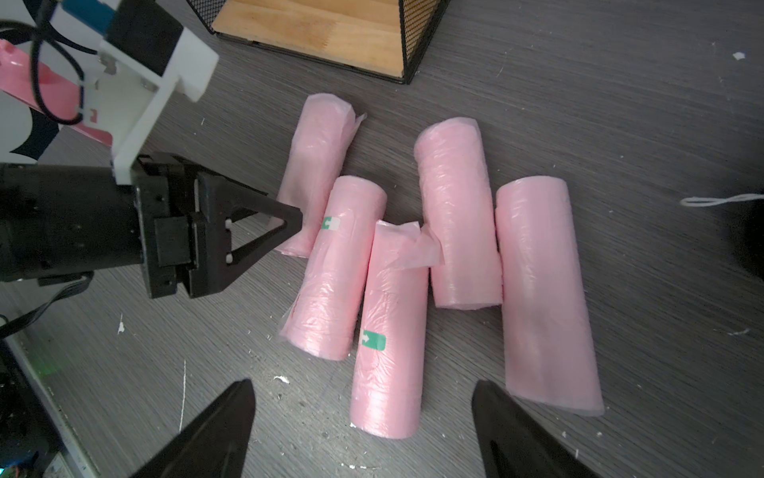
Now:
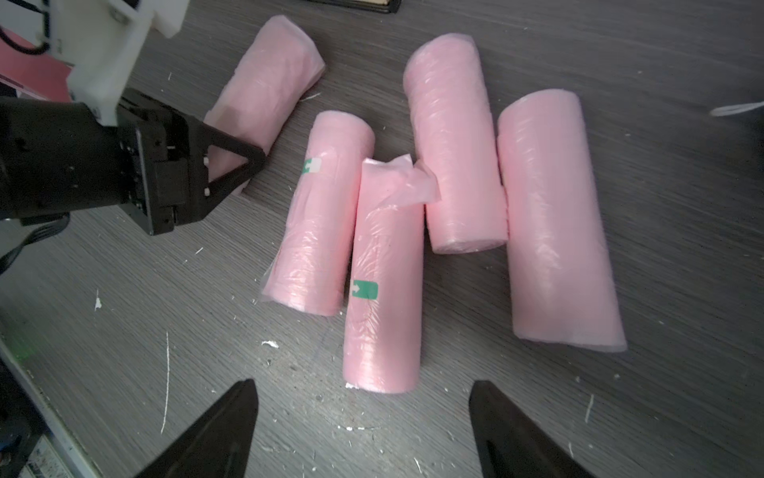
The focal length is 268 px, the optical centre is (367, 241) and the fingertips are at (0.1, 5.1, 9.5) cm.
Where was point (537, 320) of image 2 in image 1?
[527, 380]
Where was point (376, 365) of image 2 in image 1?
[381, 412]
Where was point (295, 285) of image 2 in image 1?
[312, 331]
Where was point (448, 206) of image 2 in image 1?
[450, 271]
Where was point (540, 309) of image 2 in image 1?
[530, 371]
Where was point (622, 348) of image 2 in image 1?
[600, 412]
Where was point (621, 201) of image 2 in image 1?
[604, 271]
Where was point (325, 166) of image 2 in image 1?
[343, 226]
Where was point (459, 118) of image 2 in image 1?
[462, 193]
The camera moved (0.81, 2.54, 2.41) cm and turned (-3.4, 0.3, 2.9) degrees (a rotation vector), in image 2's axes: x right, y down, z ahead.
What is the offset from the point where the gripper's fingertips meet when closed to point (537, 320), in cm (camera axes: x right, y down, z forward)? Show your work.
Match in image 1: (527, 380)
Lens distortion: small, but non-square pixels can throw off triangulation
Estimated depth ≈ 14.7 cm
Right of the camera ≈ 9.4 cm
Down from the camera ≈ 4.0 cm
From the fingertips = (right, down, depth) - fingertips = (9.4, 4.0, 14.7) - (0.1, 5.1, 9.5) = (9.3, -1.1, 5.2) cm
Is that point where the fingertips would close? no
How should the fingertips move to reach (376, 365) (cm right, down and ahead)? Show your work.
Match in image 1: (381, 412)
Lens distortion: small, but non-square pixels can throw off triangulation
Estimated depth ≈ 15.7 cm
Right of the camera ≈ 0.5 cm
Down from the camera ≈ 6.8 cm
From the fingertips = (right, down, depth) - fingertips = (0.5, 6.8, 15.7) - (0.1, 5.1, 9.5) = (0.4, 1.7, 6.2) cm
Is that point where the fingertips would close? no
